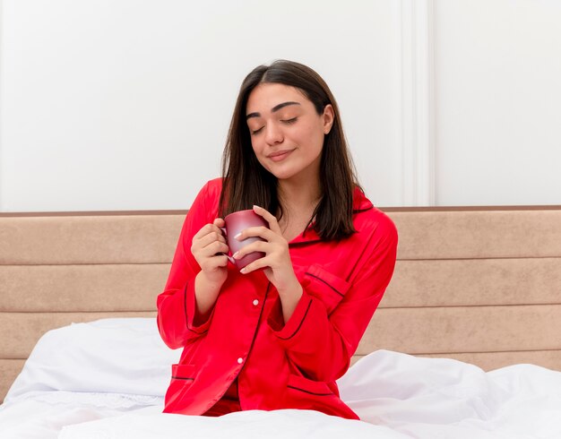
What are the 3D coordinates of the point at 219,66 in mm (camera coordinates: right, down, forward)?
(-244, -608, 2592)

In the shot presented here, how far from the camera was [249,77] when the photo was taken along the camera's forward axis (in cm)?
142

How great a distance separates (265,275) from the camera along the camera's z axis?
1.34 meters

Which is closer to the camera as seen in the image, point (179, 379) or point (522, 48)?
point (179, 379)

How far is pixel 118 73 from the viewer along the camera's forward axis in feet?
8.52

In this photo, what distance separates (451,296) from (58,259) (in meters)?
1.48

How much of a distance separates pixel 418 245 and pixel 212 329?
126 centimetres

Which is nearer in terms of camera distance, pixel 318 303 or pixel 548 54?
pixel 318 303

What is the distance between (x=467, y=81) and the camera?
2.62 metres

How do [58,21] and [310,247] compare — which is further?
[58,21]

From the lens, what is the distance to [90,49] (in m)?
2.59

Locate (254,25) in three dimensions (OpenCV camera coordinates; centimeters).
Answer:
(-10, -77, 258)

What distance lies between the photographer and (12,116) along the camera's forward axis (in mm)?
2594

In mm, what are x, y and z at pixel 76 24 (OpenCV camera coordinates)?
(-811, -775, 2590)

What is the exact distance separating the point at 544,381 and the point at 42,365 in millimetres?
1512

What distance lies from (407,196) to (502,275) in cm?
47

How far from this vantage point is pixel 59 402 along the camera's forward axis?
1.85 meters

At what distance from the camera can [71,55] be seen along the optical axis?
260cm

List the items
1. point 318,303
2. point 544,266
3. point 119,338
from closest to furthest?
point 318,303, point 119,338, point 544,266

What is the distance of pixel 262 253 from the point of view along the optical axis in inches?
47.8

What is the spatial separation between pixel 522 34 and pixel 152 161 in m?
1.58

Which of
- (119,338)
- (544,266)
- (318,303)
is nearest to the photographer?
(318,303)

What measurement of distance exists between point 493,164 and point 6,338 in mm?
2005
